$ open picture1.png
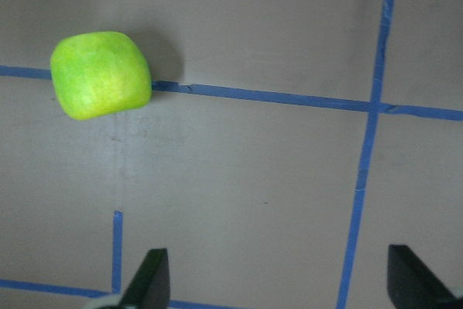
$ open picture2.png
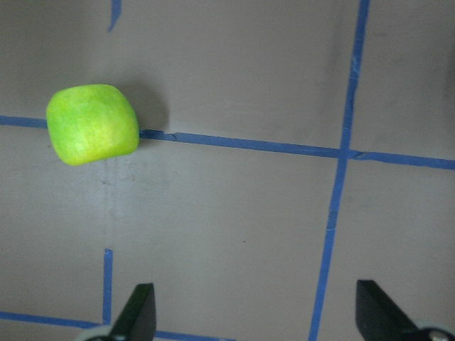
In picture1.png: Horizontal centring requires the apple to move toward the right.
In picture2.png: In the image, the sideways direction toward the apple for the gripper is left.
